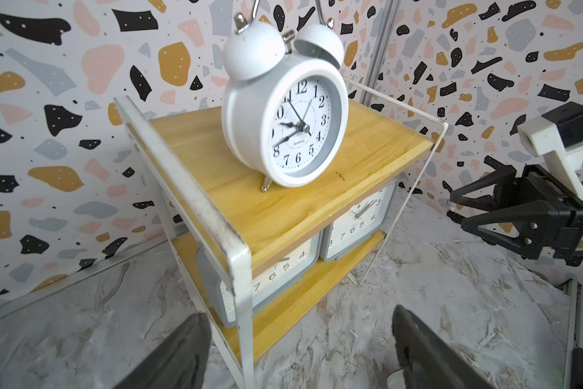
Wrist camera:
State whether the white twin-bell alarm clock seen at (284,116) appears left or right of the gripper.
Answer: left
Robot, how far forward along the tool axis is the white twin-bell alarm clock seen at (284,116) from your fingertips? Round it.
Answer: 9 centimeters
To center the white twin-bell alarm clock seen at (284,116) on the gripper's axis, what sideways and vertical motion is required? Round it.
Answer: 1 centimeter left, 6 centimeters up
